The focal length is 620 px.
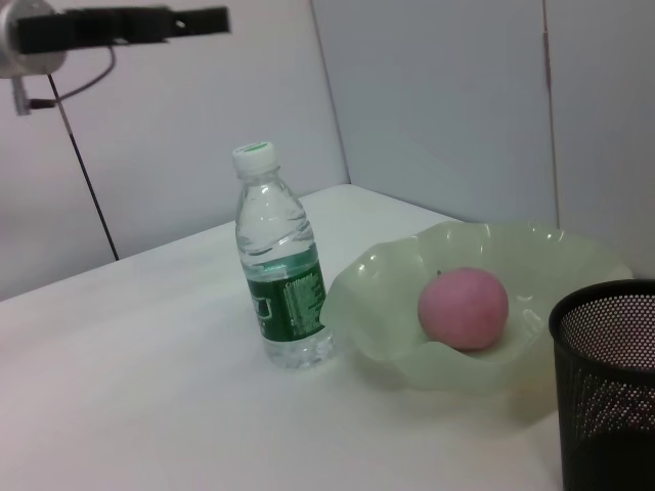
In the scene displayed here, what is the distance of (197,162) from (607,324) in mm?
660

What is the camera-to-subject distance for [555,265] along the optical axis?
0.500m

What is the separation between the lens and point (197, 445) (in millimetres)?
435

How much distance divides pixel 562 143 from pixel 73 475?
0.471 metres

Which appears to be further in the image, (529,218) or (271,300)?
(529,218)

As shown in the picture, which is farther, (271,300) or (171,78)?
(171,78)

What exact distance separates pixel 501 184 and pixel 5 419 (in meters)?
0.507

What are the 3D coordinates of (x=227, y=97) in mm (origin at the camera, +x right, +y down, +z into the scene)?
(-147, -206, 858)

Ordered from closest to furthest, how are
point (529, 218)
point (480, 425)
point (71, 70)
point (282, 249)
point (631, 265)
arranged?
point (480, 425) < point (282, 249) < point (631, 265) < point (529, 218) < point (71, 70)

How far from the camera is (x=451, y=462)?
373 mm

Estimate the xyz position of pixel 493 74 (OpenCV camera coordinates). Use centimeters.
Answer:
(15.2, -16.5, 59.3)

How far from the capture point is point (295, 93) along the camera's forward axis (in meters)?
0.891

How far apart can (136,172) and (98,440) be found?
1.524 feet

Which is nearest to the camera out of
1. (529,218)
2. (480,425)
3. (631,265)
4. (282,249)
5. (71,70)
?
(480,425)

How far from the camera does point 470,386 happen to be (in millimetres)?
410

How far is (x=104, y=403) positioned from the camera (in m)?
0.509

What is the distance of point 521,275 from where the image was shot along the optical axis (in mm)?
522

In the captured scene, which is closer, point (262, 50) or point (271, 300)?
point (271, 300)

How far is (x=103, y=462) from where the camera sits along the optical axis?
43.8 centimetres

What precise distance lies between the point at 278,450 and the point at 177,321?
24.7cm

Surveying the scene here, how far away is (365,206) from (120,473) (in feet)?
1.647

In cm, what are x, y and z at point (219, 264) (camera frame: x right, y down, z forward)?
(-13.8, 2.1, 74.5)

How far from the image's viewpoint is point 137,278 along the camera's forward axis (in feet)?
2.469
